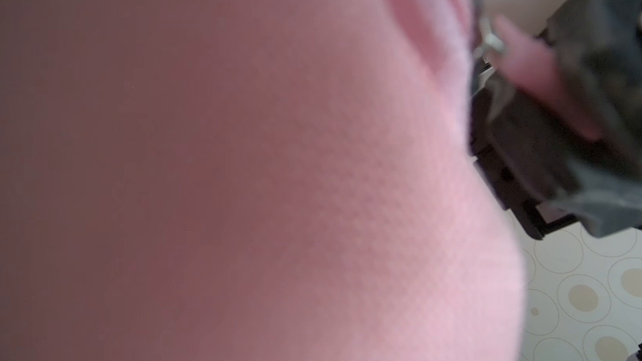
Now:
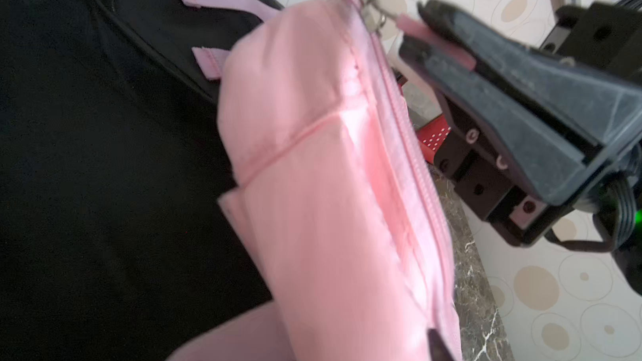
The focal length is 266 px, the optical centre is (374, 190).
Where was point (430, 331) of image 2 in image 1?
moved
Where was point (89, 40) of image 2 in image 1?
out of view
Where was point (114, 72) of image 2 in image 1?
out of view
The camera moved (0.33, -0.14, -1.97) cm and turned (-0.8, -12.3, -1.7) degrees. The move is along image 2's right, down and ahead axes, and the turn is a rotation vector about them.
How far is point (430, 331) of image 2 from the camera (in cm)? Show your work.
In image 1: it moved, so can't triangulate
Estimated depth ≈ 7.6 cm
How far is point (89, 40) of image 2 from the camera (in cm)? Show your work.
In image 1: out of view, so can't triangulate
Estimated depth ≈ 16.3 cm
